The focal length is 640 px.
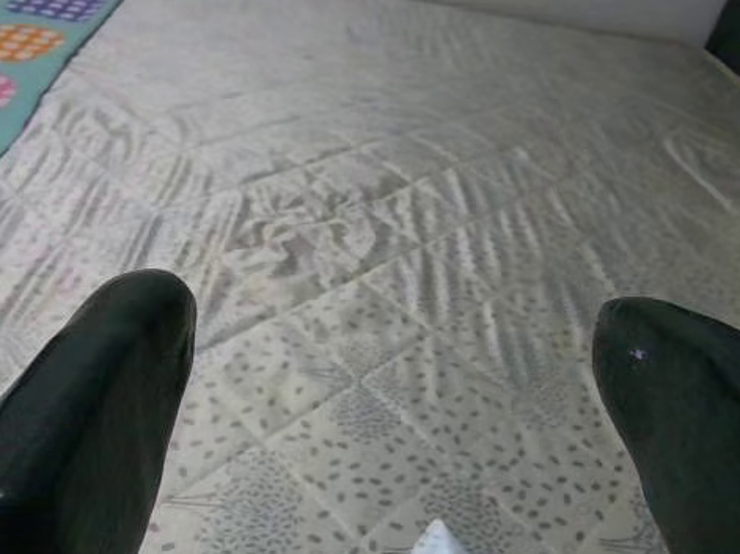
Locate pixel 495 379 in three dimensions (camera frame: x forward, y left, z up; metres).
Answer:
(0.542, -0.107, -0.087)

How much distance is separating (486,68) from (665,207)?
435 mm

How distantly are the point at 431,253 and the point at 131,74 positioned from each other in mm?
508

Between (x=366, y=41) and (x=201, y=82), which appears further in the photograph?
(x=366, y=41)

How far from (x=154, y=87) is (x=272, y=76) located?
17.6 centimetres

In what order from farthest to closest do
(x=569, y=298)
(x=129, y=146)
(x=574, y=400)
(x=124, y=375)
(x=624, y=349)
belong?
(x=129, y=146), (x=569, y=298), (x=574, y=400), (x=624, y=349), (x=124, y=375)

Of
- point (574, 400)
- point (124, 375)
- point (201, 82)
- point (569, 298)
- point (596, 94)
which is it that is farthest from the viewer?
point (596, 94)

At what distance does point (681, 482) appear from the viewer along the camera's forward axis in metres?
0.079

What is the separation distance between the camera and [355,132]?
33.25 inches

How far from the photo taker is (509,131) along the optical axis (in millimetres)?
938

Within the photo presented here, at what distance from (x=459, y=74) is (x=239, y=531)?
2.864 ft

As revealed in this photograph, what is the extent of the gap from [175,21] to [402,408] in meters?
0.827

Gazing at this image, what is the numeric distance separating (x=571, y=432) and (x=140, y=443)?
482mm

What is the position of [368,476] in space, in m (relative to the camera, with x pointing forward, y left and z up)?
(0.447, 0.001, -0.140)

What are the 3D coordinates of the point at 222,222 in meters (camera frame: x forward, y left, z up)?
(0.642, 0.149, 0.055)

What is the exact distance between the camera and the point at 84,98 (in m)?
0.794

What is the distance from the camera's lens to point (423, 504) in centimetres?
43.7

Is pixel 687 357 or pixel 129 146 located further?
pixel 129 146

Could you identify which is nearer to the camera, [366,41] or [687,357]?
[687,357]

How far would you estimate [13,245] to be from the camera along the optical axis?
0.565 m

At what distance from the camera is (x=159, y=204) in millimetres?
648

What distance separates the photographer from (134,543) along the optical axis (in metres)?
0.082

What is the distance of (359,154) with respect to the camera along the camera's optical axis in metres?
0.800
